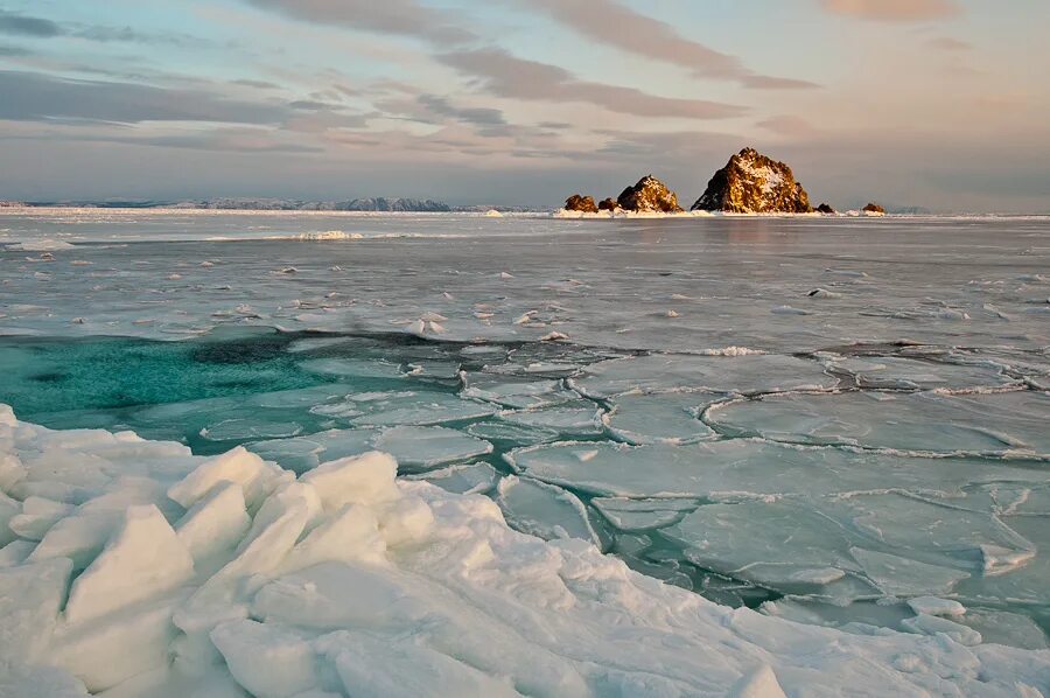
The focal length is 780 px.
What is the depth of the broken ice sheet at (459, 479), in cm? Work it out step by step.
Edges: (406, 477), (500, 477)
Physical size ≈ 41.5 cm
Size in pixels = 500 - 406 = 94 px
Depth = focal length · physical size / size in pixels = 780 · 41.5 / 94 = 344.4 cm
